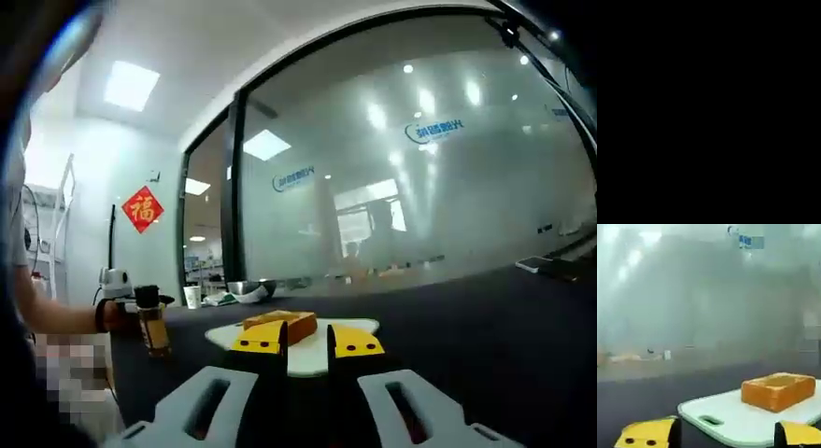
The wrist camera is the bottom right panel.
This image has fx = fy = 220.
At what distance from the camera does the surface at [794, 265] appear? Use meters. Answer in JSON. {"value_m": 1.136}
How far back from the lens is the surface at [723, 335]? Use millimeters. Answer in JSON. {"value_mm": 840}
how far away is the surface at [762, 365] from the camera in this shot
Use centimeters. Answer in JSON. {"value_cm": 72.2}
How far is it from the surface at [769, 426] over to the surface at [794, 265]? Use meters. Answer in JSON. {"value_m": 1.113}
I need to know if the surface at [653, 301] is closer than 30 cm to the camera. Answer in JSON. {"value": false}
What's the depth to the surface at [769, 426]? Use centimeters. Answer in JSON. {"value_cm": 23.5}
